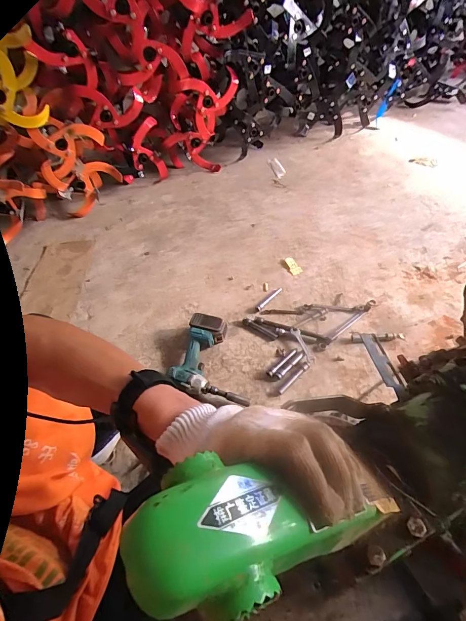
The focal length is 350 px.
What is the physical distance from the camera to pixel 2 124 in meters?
1.41

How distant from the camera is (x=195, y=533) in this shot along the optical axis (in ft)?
0.64

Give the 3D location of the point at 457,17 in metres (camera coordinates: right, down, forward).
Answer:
(1.048, -1.370, 1.630)

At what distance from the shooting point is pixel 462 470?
385 millimetres

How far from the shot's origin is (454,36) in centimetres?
167.6

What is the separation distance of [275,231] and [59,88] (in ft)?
3.37

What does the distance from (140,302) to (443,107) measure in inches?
70.69

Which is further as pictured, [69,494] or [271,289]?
[271,289]

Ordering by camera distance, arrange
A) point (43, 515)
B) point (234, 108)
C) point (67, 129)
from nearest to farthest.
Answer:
1. point (43, 515)
2. point (67, 129)
3. point (234, 108)

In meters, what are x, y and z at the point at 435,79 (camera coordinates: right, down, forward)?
(0.999, -1.139, 1.717)

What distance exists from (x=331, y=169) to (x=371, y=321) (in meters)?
0.83

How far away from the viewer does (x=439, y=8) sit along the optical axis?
155.8 cm

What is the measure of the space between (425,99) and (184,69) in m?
1.21

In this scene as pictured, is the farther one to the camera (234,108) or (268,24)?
(234,108)

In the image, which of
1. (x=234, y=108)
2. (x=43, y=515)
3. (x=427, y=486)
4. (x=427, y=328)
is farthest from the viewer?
(x=234, y=108)

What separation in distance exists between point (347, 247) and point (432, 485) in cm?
107.5

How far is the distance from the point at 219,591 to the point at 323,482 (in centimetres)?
9.2

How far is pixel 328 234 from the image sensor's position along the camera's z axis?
1386 mm

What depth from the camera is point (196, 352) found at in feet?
3.55

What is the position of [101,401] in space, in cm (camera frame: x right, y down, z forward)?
(-14.3, 9.9, 38.0)

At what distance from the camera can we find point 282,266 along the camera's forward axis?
4.360 feet

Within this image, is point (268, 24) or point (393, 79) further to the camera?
point (393, 79)

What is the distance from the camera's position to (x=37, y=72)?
4.384 ft
